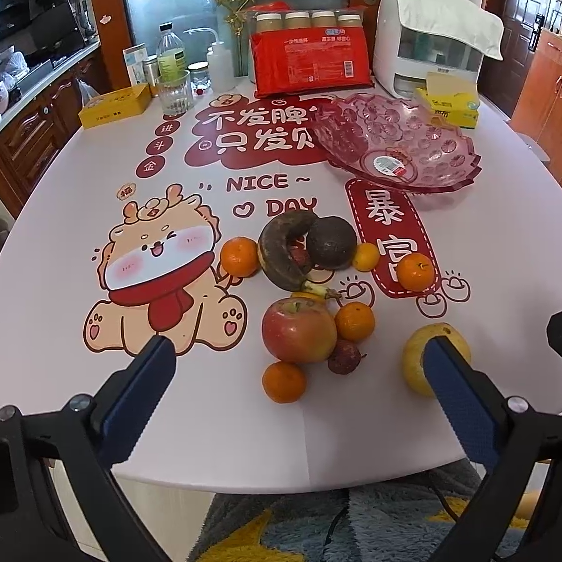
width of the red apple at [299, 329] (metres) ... 0.065
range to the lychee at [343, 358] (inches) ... 10.5
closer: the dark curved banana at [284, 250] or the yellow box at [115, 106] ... dark curved banana
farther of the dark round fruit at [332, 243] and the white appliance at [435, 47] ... white appliance
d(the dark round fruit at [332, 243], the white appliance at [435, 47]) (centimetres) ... 58.3
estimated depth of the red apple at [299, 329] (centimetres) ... 24.7
